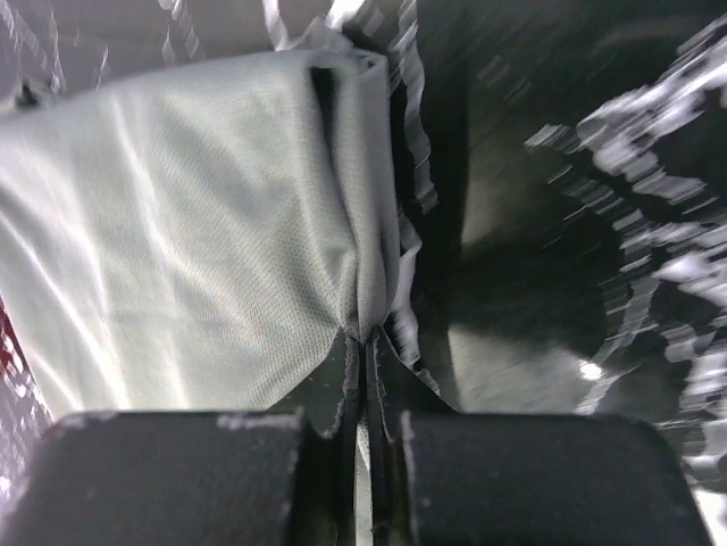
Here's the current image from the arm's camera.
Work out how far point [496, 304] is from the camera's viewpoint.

13.9 centimetres

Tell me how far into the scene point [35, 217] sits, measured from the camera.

23.2 centimetres

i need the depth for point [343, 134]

12.8 centimetres

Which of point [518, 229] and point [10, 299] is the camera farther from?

Point [10, 299]

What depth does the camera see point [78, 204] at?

20.7 centimetres

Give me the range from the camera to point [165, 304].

19.5 centimetres

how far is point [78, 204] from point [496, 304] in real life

19.4 centimetres

